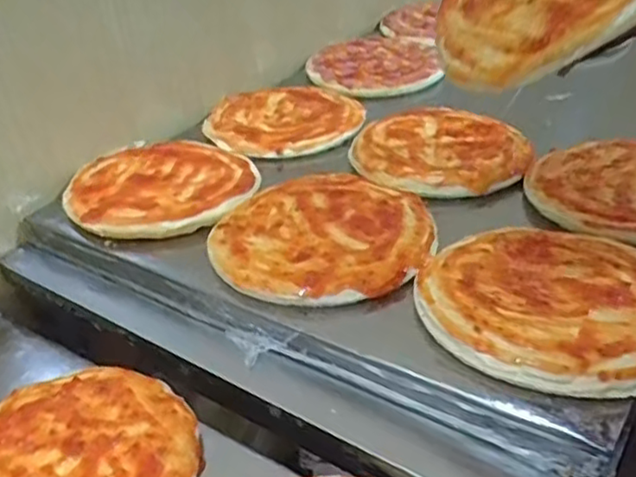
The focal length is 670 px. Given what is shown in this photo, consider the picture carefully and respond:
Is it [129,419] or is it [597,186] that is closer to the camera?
[129,419]

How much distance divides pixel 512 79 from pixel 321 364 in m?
0.255

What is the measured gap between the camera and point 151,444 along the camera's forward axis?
1.612ft

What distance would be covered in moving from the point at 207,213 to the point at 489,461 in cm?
33.6

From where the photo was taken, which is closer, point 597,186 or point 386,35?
point 597,186

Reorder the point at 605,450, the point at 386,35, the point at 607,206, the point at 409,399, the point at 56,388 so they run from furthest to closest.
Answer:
the point at 386,35, the point at 607,206, the point at 56,388, the point at 409,399, the point at 605,450

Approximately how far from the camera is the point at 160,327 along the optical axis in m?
0.624

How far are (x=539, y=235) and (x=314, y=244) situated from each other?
19.8cm

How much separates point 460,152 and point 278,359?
1.089 feet

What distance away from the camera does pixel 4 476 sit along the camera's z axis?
48.9 cm

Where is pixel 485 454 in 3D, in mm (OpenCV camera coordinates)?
(116, 151, 466)

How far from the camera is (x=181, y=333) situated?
60.9cm

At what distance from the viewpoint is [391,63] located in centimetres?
100.1

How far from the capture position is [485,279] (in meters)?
0.532

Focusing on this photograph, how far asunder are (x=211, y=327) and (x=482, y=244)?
24.7cm

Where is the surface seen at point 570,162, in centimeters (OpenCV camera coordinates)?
(26.5, -8.0, 70.1)

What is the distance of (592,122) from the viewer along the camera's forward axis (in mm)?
1070

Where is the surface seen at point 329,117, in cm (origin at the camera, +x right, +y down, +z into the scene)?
(1.5, -15.1, 83.2)

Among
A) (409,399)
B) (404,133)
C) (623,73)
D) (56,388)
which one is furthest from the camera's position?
(623,73)

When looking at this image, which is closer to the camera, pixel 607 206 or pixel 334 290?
pixel 334 290

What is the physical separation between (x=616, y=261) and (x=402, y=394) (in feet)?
0.692

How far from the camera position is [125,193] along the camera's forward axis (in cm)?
68.1

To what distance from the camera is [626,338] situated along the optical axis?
1.514 feet
